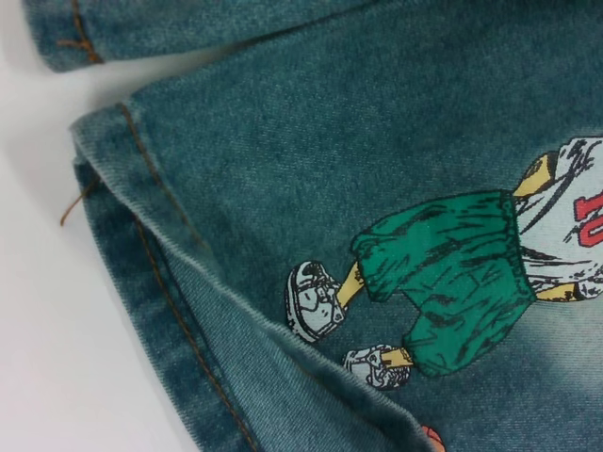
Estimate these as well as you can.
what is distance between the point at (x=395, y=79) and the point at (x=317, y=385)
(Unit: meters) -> Close to 0.107 m.
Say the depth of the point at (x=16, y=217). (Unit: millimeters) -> Close to 170 mm.
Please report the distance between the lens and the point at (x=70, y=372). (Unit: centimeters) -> Depth: 17.5 cm.
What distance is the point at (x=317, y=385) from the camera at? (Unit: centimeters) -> Roughly 18.8 cm.
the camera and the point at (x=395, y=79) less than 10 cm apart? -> no
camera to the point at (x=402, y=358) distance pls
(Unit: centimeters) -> I'd say 20.1 cm.
